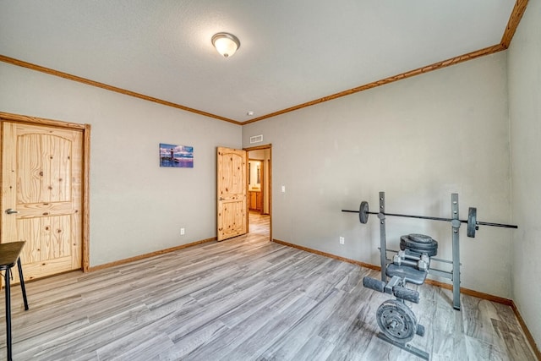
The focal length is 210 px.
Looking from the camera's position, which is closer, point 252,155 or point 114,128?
point 114,128

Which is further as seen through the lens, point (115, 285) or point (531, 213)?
point (115, 285)

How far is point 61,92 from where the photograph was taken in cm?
295

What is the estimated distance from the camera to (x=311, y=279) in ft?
9.62

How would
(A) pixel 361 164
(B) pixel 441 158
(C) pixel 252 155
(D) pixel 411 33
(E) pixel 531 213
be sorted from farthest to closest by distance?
(C) pixel 252 155 → (A) pixel 361 164 → (B) pixel 441 158 → (D) pixel 411 33 → (E) pixel 531 213

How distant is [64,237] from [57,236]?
8 cm

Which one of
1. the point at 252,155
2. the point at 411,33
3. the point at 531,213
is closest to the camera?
the point at 531,213

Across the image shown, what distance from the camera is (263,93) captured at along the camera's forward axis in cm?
356

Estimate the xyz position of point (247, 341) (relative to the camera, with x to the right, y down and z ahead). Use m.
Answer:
(-0.20, 1.39, 1.79)

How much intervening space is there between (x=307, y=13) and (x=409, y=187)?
2.48 m

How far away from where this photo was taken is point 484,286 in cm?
243

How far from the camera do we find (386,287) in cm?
179

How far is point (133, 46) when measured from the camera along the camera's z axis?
91.5 inches

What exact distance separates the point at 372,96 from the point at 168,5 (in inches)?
114

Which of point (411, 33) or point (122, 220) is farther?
point (122, 220)

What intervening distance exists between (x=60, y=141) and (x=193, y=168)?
2.01 m

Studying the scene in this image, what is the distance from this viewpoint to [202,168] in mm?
4590

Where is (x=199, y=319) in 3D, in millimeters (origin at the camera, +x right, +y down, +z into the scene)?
(-710, 1386, 2074)

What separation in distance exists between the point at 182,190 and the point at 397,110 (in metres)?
4.04

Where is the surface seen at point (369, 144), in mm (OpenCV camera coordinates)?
(1565, -559, 3287)

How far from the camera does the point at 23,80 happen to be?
8.80ft

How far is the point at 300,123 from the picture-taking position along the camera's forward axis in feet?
13.8

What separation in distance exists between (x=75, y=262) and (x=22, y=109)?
7.24 ft
